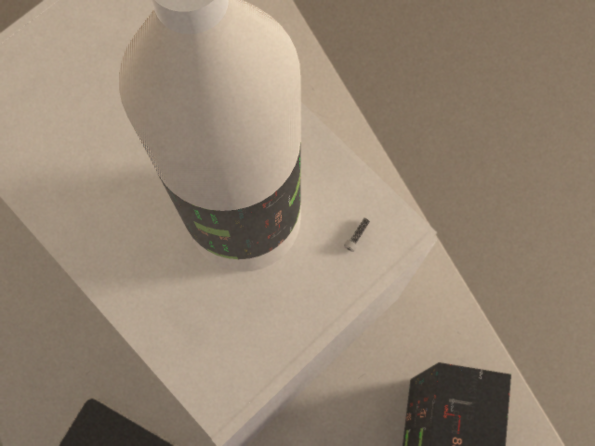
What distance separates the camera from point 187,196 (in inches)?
16.05

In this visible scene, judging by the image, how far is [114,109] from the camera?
1.991 feet

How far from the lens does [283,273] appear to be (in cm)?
56.6

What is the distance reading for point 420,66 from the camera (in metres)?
1.815

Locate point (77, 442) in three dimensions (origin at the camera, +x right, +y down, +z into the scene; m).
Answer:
(-0.227, 0.227, 0.761)

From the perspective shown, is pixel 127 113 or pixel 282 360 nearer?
pixel 127 113

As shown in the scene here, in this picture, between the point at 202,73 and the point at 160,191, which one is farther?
the point at 160,191

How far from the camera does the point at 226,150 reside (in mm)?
341

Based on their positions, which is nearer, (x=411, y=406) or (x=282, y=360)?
(x=282, y=360)

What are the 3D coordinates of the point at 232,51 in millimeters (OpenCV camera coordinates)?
(-27, -72, 310)

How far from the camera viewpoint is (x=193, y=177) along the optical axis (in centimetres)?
37.0

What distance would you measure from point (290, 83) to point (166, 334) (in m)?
0.272

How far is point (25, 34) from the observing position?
0.627 m

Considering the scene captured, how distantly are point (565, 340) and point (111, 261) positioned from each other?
1.302 m

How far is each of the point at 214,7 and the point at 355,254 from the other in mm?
316

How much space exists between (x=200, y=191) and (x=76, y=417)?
1.549 feet

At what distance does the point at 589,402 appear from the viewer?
1582 millimetres
